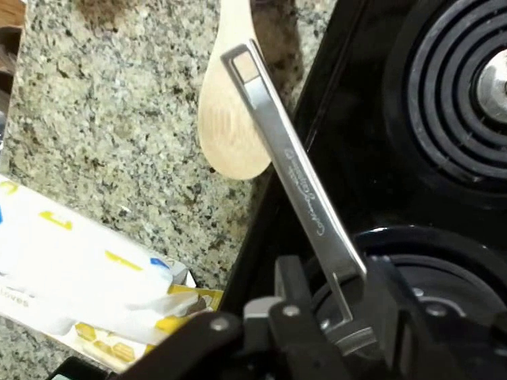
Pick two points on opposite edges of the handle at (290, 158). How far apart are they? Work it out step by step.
True size: about 15.9 cm
Endpoints: (238, 46), (347, 278)
Size in pixels = sqrt((347 - 238)^2 + (278 - 46)^2) = 256 px
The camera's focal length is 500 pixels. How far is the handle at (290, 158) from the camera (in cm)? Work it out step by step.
Depth = focal length * true size / size in pixels = 500 * 15.9 / 256 = 31.1 cm
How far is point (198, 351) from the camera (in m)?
0.108
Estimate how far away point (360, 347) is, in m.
0.318
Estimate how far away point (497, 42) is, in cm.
34.8
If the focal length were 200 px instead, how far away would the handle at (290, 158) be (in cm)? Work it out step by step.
Depth = focal length * true size / size in pixels = 200 * 15.9 / 256 = 12.4 cm
